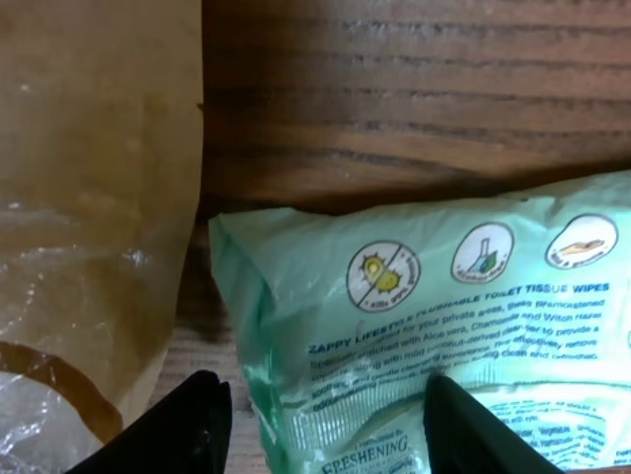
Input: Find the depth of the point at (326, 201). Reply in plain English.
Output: 94 millimeters, roughly.
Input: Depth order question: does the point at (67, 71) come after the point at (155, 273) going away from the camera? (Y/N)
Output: N
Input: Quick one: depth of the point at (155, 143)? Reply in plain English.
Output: Somewhere near 73 millimeters.
